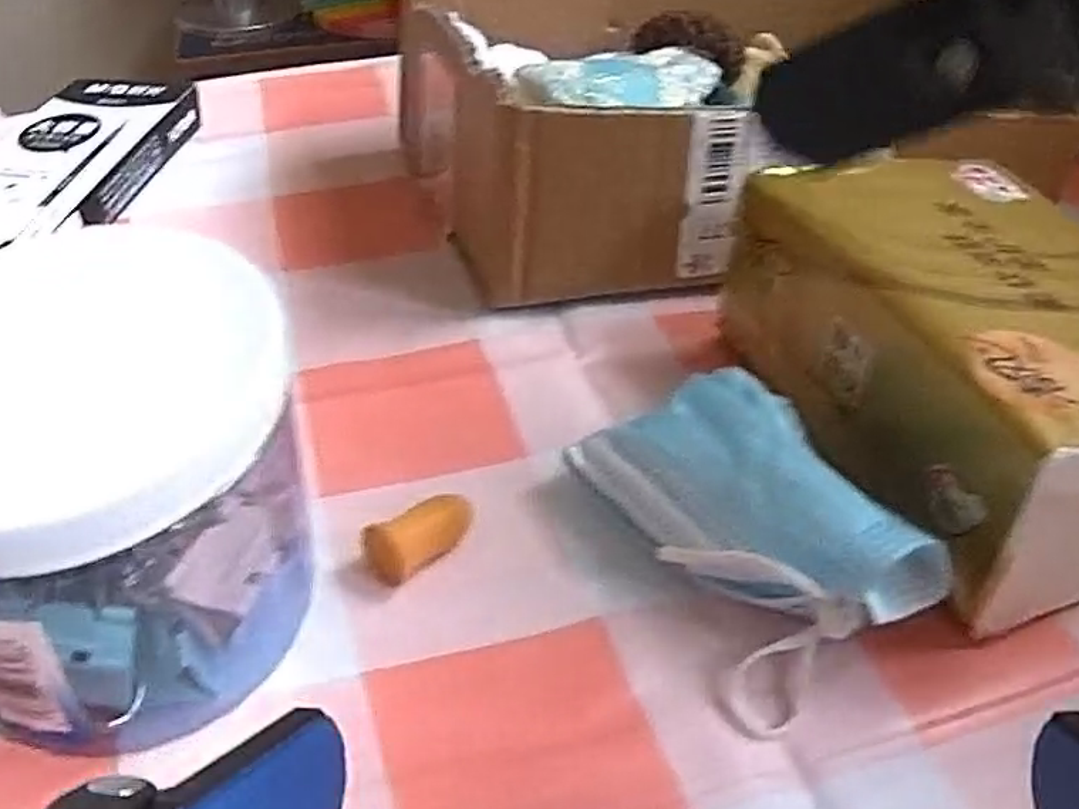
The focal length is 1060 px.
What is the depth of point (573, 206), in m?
0.299
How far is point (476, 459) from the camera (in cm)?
27.1
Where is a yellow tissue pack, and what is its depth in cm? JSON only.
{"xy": [985, 366], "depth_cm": 22.6}
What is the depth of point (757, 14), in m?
0.416
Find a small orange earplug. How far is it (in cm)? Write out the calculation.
Pixel: (415, 536)
Endpoints: (360, 565), (474, 516)
Size in the image = √((474 - 360)² + (565 - 516)²) = 124 px
True size ≈ 2.9 cm
Distance from the camera = focal length · true size / size in the image = 1060 · 2.9 / 124 = 24.8 cm
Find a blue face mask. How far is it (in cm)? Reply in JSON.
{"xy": [758, 494], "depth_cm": 23.0}
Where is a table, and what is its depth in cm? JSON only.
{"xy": [557, 767], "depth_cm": 20.6}
